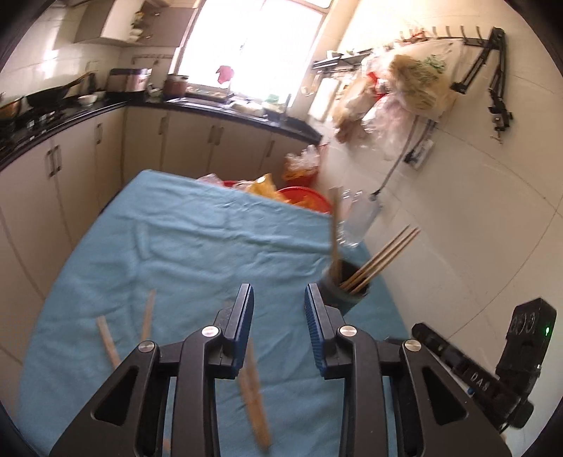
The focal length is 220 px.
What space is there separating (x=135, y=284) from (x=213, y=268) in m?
0.143

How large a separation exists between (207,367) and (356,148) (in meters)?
1.099

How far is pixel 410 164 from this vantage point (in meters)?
0.623

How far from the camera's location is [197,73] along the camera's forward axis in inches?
57.63

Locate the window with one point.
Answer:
(253, 45)

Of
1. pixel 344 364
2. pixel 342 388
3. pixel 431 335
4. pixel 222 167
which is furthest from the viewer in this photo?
pixel 222 167

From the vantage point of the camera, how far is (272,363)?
273 millimetres

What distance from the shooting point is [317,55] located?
140.2 cm

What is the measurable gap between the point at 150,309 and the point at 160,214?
231 mm

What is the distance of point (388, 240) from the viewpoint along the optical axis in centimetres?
68.7

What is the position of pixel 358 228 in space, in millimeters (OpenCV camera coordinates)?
(216, -17, 572)

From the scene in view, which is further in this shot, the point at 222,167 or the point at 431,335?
the point at 222,167

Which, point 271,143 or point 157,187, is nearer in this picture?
point 157,187

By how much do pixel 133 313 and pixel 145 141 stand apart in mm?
1471

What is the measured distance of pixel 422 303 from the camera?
496 mm

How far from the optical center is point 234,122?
128.0 centimetres

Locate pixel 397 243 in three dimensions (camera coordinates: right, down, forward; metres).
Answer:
(0.199, 0.016, 0.326)

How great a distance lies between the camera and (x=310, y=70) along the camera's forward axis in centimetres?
147.0
